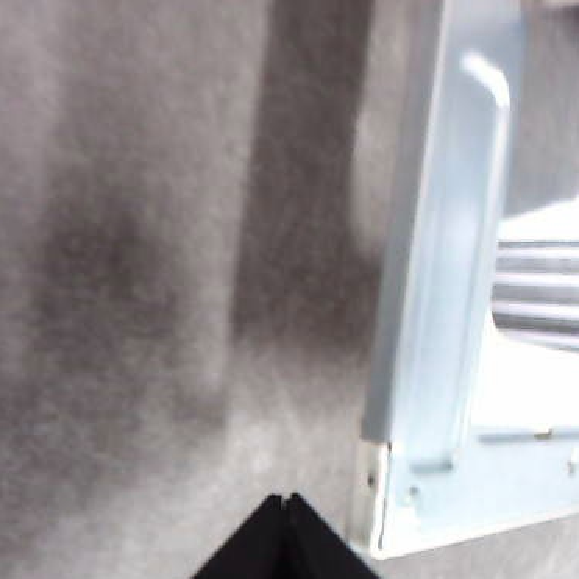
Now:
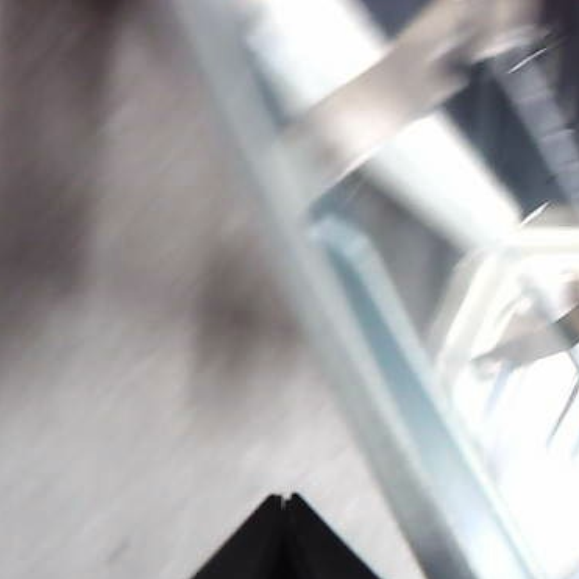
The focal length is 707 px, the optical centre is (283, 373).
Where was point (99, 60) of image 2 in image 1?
out of view
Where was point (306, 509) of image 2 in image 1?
on the gripper
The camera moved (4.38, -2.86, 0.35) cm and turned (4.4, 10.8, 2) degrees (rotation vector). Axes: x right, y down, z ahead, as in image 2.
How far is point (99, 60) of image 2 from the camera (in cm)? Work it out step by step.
Same point in image 1: out of view, so can't triangulate
Estimated depth ≈ 18.4 cm
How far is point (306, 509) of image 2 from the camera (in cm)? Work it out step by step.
Same point in image 1: it moves with the camera, so can't triangulate
Estimated depth ≈ 12.3 cm
